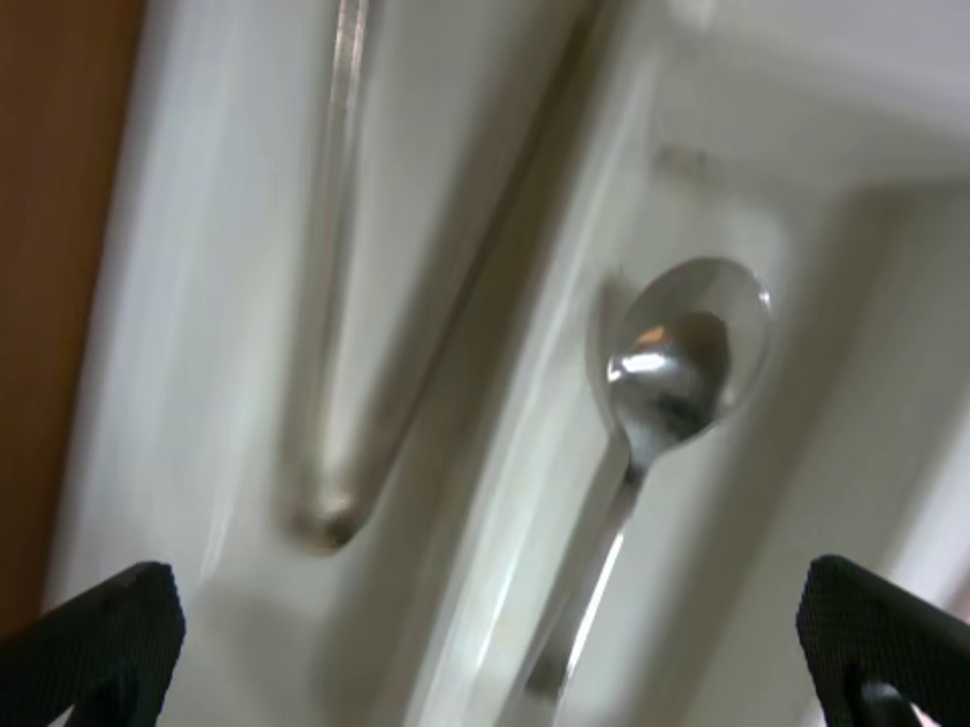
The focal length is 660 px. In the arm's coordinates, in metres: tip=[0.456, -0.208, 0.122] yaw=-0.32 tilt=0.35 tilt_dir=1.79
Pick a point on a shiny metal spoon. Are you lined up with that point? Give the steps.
Shiny metal spoon: at (688, 352)
Where the gripper would land: (561, 408)
Gap right in the picture: about 0.040 m
Gap up in the picture: about 0.020 m
Picture right, in the arm's axes = (cos(yaw), sin(yaw)) = (cos(-0.32), sin(-0.32)) = (0.949, -0.315)
Picture up, in the arm's axes = (-sin(yaw), cos(yaw)) = (0.315, 0.949)
Move = gap right * picture right + gap up * picture up = 0.040 * (0.949, -0.315) + 0.020 * (0.315, 0.949) = (0.044, 0.006) m
Goal = tip + move = (0.456, -0.208) + (0.044, 0.006) = (0.500, -0.202) m
Distance to move = sqrt(0.044^2 + 0.006^2) = 0.044 m
Lined up (within 0.02 m)? 0.044 >= 0.02, so no
